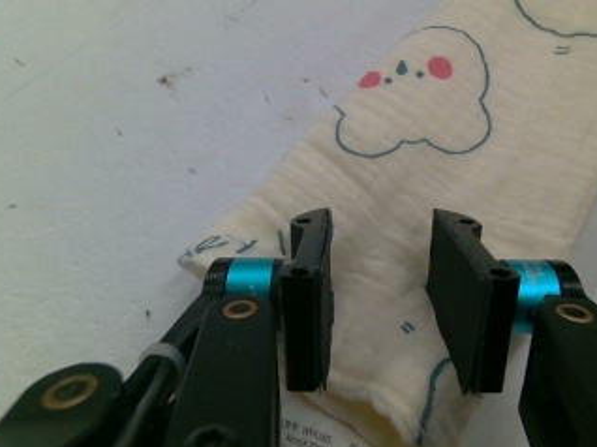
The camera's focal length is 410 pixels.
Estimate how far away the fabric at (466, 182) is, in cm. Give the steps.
True size ~ 7.0 cm
Edge pixels: (337, 106), (571, 245)
Size in the image = sqrt((571 - 337)**2 + (245 - 106)**2) = 272 px
Depth = focal length * true size / size in the image = 410 * 7.0 / 272 = 10.6 cm
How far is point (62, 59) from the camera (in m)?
0.16
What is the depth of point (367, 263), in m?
0.10
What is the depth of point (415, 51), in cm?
12.4
